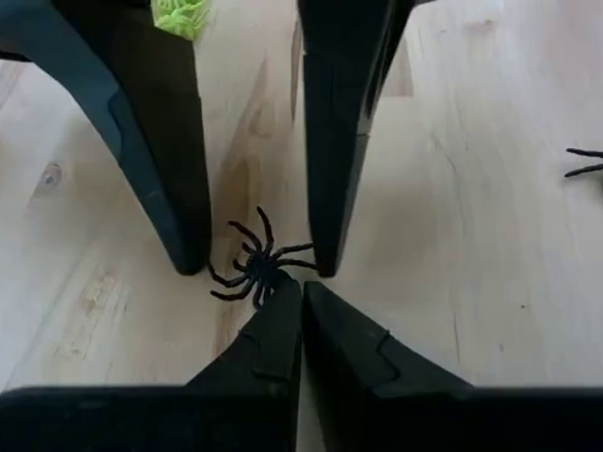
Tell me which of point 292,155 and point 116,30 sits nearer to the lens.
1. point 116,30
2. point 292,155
1. point 116,30
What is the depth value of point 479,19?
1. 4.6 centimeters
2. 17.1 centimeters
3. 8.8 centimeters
2. 17.1 centimeters
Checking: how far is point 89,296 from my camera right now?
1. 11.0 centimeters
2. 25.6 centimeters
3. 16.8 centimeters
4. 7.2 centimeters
1. 11.0 centimeters
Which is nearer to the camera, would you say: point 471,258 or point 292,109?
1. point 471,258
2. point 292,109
1. point 471,258
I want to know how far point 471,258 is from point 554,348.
2.9 centimeters.
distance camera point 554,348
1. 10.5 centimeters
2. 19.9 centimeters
1. 10.5 centimeters
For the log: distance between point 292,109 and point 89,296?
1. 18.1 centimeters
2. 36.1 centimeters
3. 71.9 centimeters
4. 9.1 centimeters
4. 9.1 centimeters
